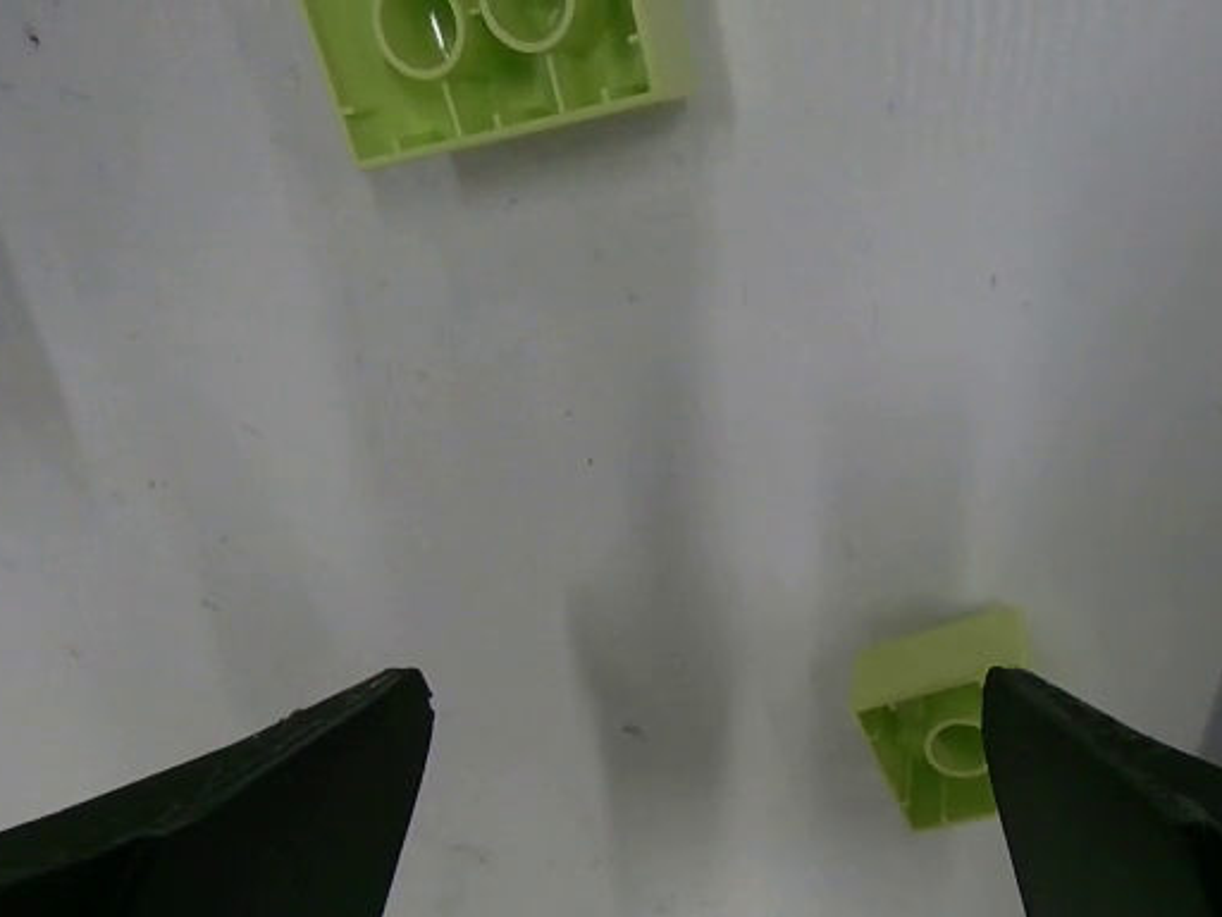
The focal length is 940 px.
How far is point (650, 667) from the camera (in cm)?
19.6
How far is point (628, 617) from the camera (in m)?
0.191
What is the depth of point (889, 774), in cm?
17.8
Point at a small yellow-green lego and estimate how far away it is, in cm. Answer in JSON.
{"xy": [943, 719], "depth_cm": 17.1}
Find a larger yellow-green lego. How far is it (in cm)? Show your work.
Position in the image: (495, 68)
Edges: (330, 84), (686, 84)
Apparent size = 686 - 330 = 356 px
Real size ~ 5.0 cm
Distance = focal length * real size / apparent size = 940 * 5.0 / 356 = 13.2 cm
